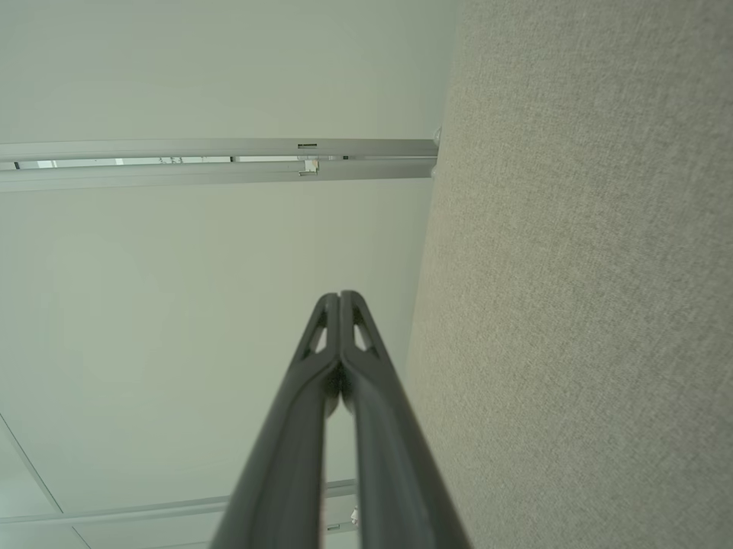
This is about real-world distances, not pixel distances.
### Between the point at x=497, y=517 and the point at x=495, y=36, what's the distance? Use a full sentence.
As the crow flies, the point at x=497, y=517 to the point at x=495, y=36 is 381 millimeters.

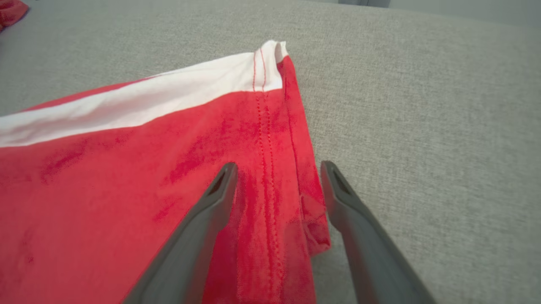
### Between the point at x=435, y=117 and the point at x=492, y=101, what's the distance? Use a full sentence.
As the crow flies, the point at x=435, y=117 to the point at x=492, y=101 is 39 millimeters.

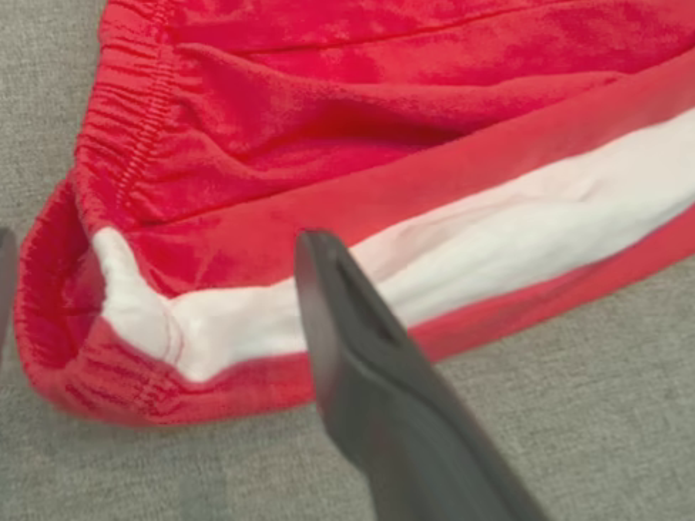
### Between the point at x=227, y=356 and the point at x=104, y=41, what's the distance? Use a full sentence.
As the crow flies, the point at x=227, y=356 to the point at x=104, y=41 is 88 millimeters.

